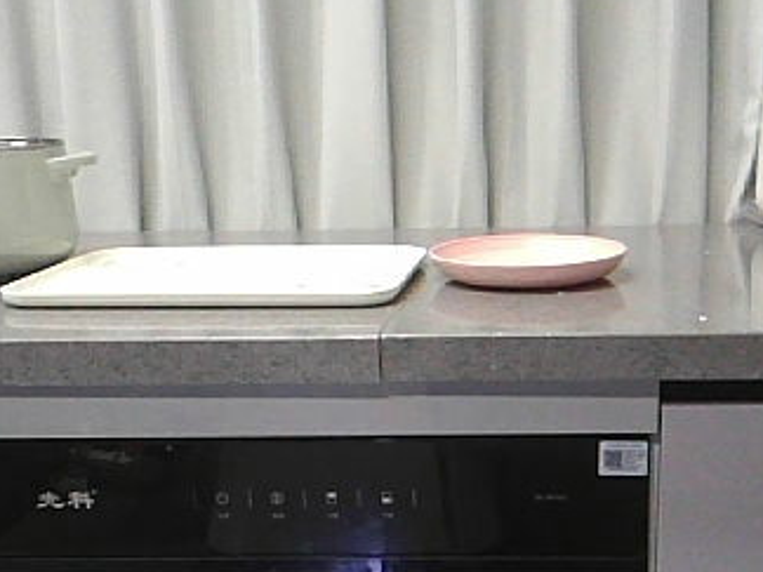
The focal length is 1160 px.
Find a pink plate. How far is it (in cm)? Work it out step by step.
Pixel: (547, 260)
Opposite edges: (432, 261), (620, 261)
Apparent span = 620 - 432 = 188 px
True span ≈ 19.0 cm
Depth = focal length * true span / apparent span = 1160 * 19.0 / 188 = 117.2 cm
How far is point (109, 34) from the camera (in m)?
1.542
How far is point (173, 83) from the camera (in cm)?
154.1
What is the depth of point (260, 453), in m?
1.001
